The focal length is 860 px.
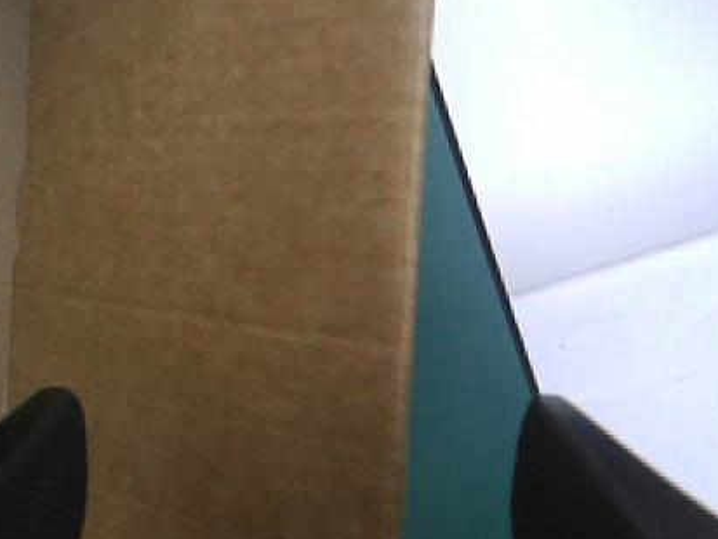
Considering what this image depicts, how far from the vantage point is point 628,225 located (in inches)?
13.89

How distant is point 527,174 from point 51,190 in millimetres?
210

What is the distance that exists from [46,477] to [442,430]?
169 mm

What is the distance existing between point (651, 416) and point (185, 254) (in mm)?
244

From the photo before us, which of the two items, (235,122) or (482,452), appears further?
(482,452)

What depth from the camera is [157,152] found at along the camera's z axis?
0.175m

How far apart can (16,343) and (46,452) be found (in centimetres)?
10.7

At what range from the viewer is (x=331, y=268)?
150mm

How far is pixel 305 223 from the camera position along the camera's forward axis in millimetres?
154

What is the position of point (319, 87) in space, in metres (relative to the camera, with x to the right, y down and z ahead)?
(-0.007, -0.033, 0.152)

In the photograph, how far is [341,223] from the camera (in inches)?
5.88

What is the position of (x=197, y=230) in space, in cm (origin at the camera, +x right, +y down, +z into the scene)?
(-3.2, -0.8, 16.8)

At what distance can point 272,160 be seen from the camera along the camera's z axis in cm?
15.8

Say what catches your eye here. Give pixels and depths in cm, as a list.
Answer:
- raised side panel (223, 162): 16.4 cm

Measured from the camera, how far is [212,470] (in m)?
0.164

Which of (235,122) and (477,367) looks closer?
(235,122)

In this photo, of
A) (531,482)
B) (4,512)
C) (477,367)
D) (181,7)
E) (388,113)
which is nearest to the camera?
(4,512)

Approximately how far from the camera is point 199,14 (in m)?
0.169
